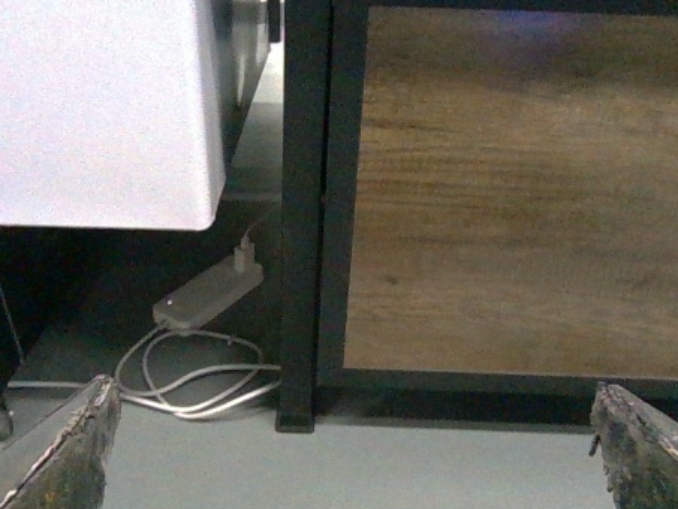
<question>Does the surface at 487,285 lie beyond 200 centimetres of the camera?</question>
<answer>No.</answer>
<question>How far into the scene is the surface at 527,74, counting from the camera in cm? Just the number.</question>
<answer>56.3</answer>
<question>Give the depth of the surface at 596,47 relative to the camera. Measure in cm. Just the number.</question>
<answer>55.1</answer>
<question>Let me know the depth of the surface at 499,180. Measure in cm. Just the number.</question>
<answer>61.4</answer>
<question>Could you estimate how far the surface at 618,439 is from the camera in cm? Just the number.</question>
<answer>9.4</answer>
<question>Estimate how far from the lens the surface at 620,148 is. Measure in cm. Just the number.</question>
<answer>59.7</answer>
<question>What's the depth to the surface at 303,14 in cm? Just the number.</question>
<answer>53.7</answer>
